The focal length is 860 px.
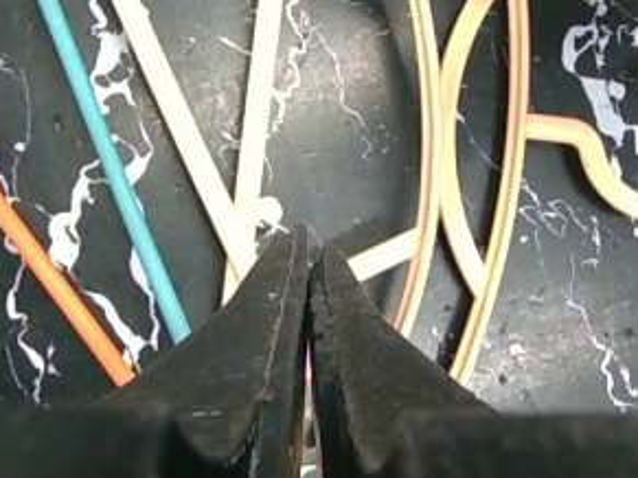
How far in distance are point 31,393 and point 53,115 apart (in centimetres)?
10.1

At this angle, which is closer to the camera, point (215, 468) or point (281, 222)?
point (215, 468)

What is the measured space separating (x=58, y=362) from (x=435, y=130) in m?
0.163

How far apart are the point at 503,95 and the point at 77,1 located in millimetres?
170

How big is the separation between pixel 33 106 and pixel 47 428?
300mm

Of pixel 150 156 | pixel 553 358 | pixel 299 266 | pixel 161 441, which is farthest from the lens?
pixel 553 358

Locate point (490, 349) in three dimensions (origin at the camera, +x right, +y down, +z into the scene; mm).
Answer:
(67, 43, 343)

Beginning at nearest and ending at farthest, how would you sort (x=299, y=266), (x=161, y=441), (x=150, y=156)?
(x=161, y=441) < (x=299, y=266) < (x=150, y=156)

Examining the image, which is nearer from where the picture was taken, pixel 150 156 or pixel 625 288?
pixel 150 156

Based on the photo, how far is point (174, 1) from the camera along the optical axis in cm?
32.1

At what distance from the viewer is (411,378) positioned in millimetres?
87

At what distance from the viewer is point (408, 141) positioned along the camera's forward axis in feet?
1.101

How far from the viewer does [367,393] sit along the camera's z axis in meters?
0.082

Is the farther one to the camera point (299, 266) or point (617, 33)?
point (617, 33)

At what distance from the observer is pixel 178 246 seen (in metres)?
0.323

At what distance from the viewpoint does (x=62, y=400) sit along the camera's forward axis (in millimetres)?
318

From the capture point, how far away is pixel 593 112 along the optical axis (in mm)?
347

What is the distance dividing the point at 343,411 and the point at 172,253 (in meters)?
0.251

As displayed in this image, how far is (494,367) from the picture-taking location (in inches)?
13.51

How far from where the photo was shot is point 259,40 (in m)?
0.306

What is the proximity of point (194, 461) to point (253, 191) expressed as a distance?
26.8cm

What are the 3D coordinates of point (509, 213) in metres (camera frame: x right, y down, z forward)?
(0.073, -0.010, 0.330)

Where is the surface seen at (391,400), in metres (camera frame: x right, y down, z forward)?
(0.007, 0.015, 0.082)
